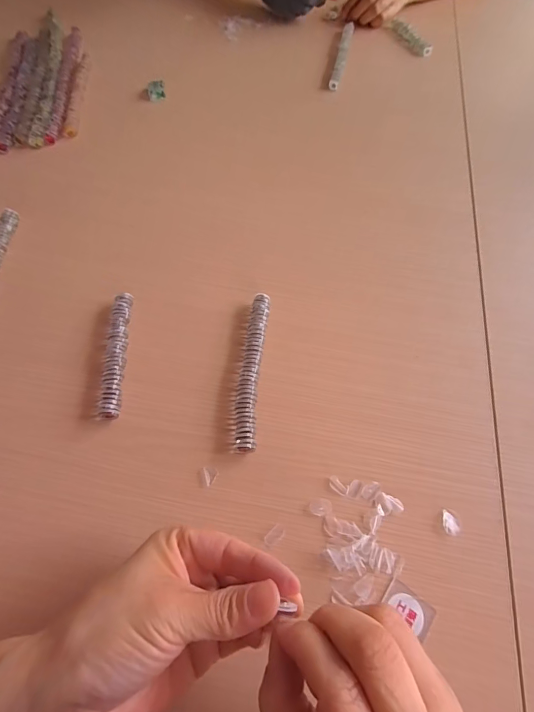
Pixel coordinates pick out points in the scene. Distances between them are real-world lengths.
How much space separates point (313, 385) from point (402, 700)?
207mm

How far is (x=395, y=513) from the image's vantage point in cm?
25.4

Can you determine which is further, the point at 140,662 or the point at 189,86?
the point at 189,86

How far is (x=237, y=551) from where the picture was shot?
18.4cm

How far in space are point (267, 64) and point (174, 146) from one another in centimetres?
22.1

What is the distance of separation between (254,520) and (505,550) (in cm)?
16.9

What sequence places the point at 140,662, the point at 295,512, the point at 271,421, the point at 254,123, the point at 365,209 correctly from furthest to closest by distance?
the point at 254,123, the point at 365,209, the point at 271,421, the point at 295,512, the point at 140,662

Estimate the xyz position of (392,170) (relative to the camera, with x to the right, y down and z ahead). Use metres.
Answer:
(0.149, -0.220, 0.435)

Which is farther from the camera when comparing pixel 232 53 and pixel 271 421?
pixel 232 53

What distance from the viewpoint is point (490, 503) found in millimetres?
260

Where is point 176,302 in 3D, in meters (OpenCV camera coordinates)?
(-0.085, -0.050, 0.343)

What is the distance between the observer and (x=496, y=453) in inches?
10.89

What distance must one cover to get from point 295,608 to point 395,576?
0.100 meters

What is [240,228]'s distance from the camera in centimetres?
40.0

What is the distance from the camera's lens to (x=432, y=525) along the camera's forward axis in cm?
25.0

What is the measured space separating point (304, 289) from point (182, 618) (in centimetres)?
27.8

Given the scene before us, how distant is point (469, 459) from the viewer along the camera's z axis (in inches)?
10.84

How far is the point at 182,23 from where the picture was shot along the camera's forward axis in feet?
1.905

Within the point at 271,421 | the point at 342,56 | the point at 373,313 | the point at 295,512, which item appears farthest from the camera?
the point at 342,56

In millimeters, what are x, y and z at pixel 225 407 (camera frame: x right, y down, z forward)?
(-32, 40, 286)

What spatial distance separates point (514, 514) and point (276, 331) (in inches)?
8.83

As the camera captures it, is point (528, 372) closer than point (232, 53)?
Yes

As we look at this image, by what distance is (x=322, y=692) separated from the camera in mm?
129
